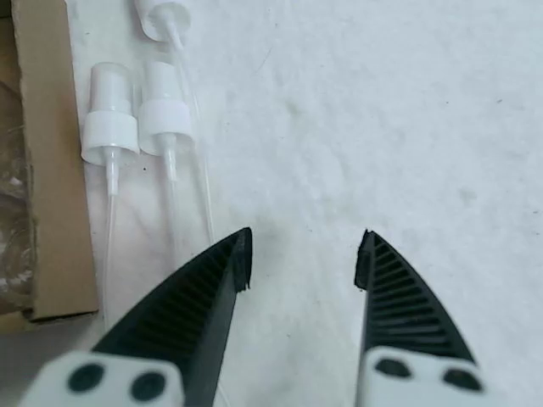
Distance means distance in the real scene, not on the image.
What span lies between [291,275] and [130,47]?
14.1 centimetres

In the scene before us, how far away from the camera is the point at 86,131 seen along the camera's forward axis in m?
0.165

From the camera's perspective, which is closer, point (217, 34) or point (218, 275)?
point (218, 275)

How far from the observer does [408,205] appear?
0.601ft

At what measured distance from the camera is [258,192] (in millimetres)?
185

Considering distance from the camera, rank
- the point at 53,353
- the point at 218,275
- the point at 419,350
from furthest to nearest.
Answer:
1. the point at 53,353
2. the point at 218,275
3. the point at 419,350

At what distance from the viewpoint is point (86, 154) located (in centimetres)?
16.6

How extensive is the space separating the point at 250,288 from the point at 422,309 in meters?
0.093

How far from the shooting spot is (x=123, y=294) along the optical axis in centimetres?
17.2

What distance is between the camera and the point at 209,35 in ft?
0.662

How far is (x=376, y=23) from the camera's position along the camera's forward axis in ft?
0.684

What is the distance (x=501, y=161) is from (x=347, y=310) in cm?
10.6

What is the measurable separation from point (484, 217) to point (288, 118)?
10.6 cm

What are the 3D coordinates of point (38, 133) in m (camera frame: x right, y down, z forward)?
(-0.087, -0.025, 0.138)

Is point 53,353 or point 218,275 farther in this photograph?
point 53,353

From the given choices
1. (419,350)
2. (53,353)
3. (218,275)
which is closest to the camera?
(419,350)

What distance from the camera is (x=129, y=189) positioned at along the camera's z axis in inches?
7.16

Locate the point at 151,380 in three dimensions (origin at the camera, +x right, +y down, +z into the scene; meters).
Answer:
(-0.024, 0.033, 0.072)

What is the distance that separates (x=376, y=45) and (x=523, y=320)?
0.499 feet

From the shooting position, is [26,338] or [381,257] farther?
[26,338]

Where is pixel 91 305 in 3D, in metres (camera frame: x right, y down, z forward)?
(-0.078, 0.042, 0.160)

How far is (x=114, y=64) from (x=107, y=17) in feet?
0.132

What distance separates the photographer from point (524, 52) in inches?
8.16
